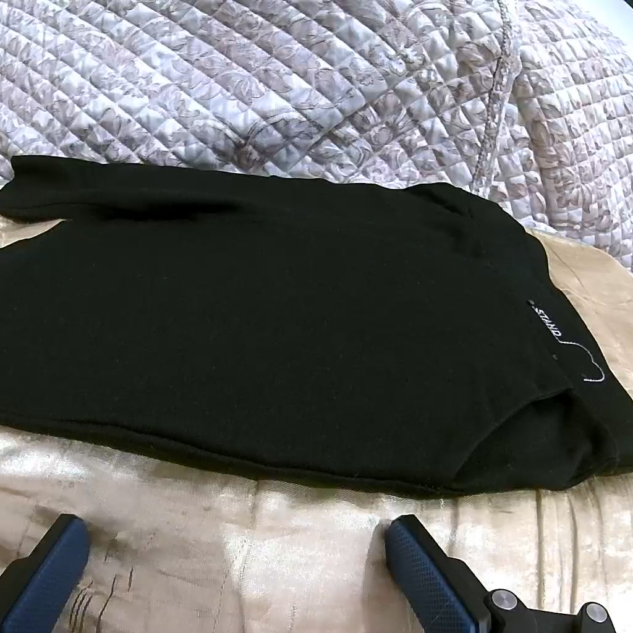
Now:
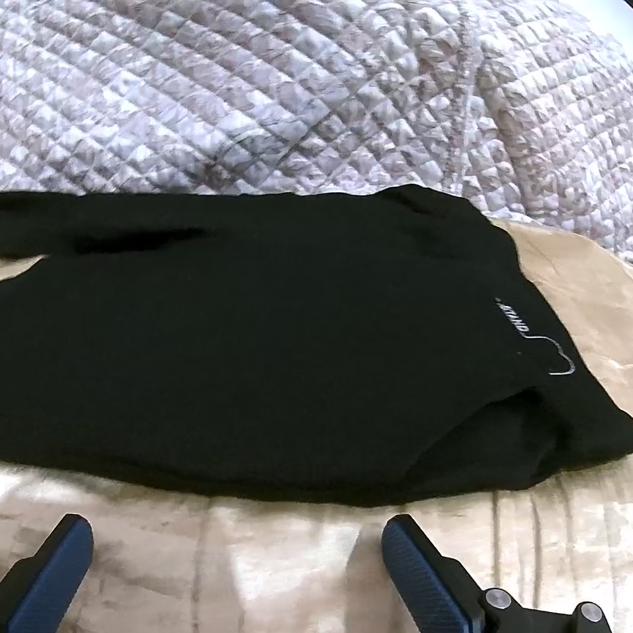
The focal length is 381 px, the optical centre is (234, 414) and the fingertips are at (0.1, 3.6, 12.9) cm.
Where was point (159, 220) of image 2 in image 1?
[186, 192]
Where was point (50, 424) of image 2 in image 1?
[72, 391]
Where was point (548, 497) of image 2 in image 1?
[582, 501]
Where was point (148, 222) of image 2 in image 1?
[174, 193]
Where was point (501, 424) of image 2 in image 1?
[540, 425]
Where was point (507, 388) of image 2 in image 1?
[545, 390]
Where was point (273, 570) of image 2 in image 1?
[300, 561]
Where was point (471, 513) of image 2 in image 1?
[518, 511]
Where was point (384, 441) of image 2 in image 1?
[434, 431]
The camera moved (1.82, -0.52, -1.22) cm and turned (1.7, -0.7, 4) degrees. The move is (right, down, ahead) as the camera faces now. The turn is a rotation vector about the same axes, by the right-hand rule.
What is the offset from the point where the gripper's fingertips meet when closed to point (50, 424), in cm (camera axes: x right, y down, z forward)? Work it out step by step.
Match in image 1: (72, 391)
Lens distortion: too large to triangulate
Depth ≈ 15.2 cm
Right of the camera ≈ -8.0 cm
Down from the camera ≈ 0.4 cm
Offset = (right, down, depth) − fingertips = (-8.0, 0.4, 15.2) − (0.1, 3.6, 12.9) = (-8.1, -3.2, 2.3) cm
Between the fingers? no
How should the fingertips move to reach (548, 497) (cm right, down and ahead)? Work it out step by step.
Match in image 1: (582, 501)
Lens distortion: too large to triangulate
Depth ≈ 11.7 cm
Right of the camera ≈ 13.2 cm
Down from the camera ≈ 3.5 cm
Offset = (right, down, depth) − fingertips = (13.2, 3.5, 11.7) − (0.1, 3.6, 12.9) = (13.1, -0.1, -1.2) cm
Between the fingers? no
